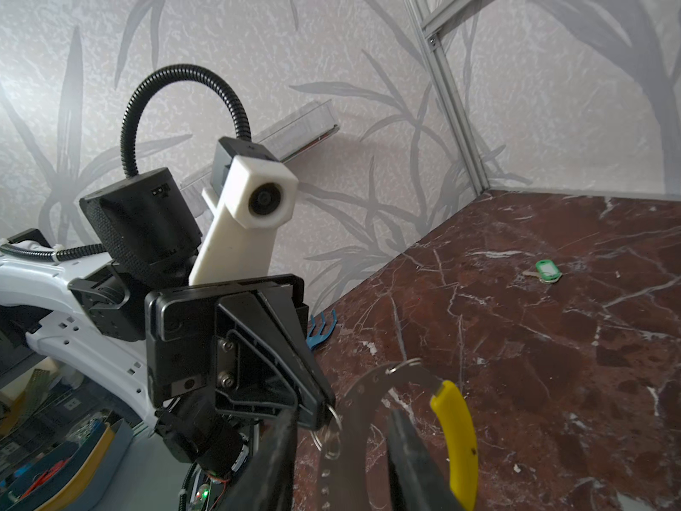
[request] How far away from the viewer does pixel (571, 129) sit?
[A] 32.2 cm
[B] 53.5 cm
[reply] B
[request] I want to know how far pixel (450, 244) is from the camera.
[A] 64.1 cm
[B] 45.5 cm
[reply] A
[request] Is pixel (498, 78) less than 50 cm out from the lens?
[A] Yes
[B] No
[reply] B
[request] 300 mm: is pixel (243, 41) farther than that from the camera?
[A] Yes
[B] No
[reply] A
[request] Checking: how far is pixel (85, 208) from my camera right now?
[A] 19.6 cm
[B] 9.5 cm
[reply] A
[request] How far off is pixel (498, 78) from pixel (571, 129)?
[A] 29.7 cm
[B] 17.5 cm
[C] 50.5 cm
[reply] B
